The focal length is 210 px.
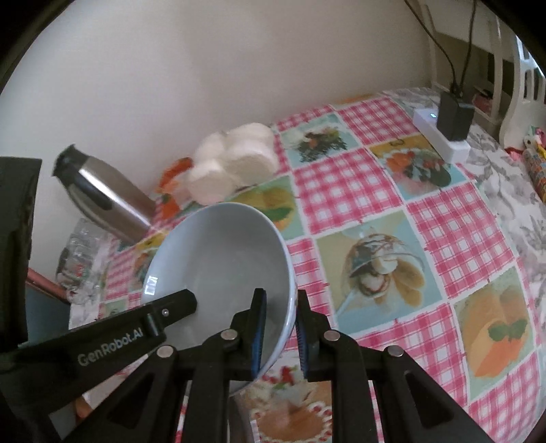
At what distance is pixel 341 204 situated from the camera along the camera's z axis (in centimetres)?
25.0

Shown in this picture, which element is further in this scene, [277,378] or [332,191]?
[332,191]

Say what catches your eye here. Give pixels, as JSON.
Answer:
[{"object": "black adapter", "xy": [450, 125]}]

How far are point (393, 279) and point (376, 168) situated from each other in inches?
6.13

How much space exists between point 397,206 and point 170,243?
0.793 ft

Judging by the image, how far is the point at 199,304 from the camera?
5.48 inches

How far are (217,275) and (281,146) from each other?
0.292 m

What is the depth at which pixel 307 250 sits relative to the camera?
0.241m

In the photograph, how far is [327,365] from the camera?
0.065 meters

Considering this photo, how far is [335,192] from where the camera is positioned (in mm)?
261

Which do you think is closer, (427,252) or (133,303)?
(427,252)

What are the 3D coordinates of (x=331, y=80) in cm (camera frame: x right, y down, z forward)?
(12.0, -35.4, 35.5)

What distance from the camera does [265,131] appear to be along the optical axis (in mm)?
304

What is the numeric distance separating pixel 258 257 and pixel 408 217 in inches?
7.34

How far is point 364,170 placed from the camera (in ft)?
0.855

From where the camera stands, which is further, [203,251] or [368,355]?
[203,251]

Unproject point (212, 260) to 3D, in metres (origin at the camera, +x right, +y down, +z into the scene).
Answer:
(-0.046, 0.015, 0.146)

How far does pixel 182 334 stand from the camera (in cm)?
12.5
